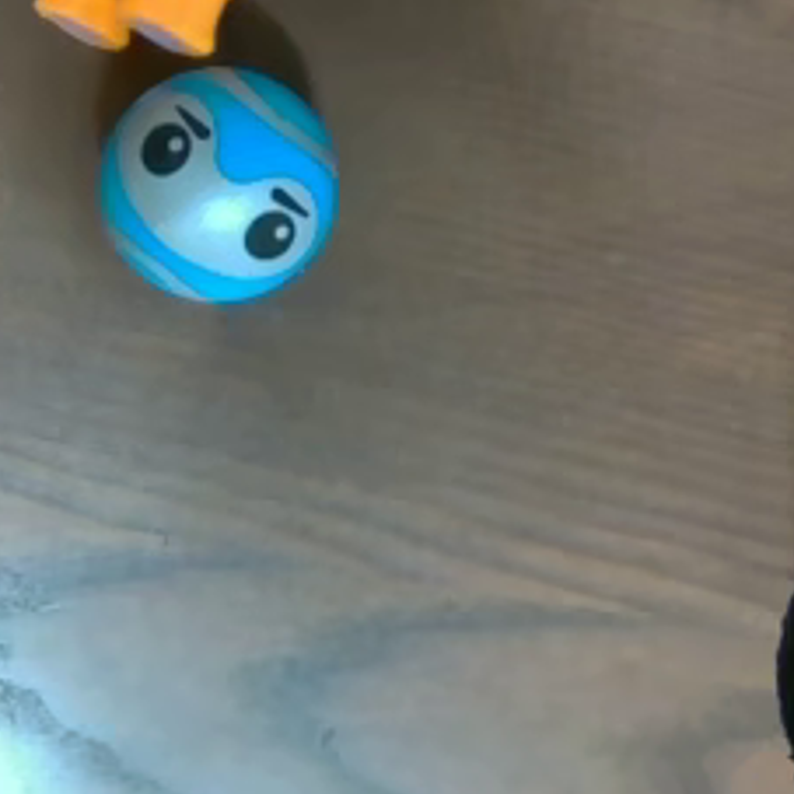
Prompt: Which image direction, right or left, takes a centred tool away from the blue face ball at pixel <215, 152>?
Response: right

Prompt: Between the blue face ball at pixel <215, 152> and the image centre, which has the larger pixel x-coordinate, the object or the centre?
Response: the centre

